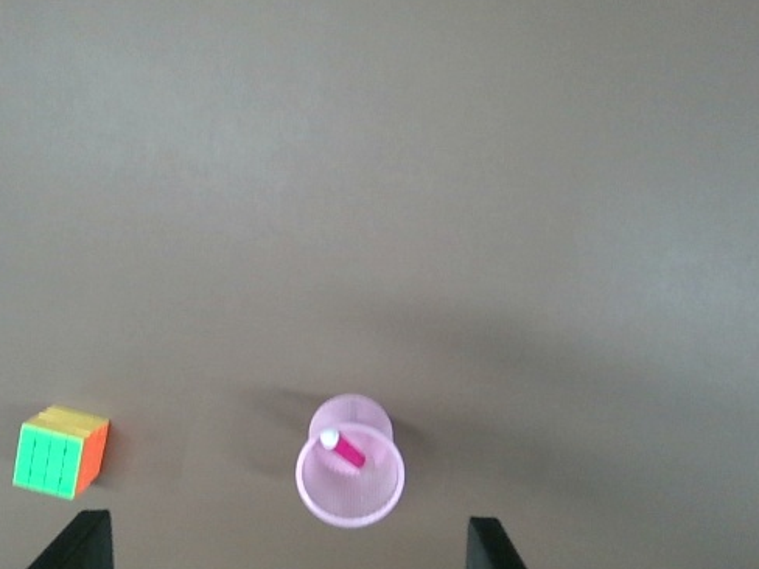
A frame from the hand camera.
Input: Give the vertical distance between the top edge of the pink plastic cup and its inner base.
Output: 8.6 centimeters.
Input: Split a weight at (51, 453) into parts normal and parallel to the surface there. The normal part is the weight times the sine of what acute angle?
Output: 89°.
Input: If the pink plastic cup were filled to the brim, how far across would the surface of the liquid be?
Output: 8.1 centimeters.
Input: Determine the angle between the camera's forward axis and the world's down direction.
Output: 5°.
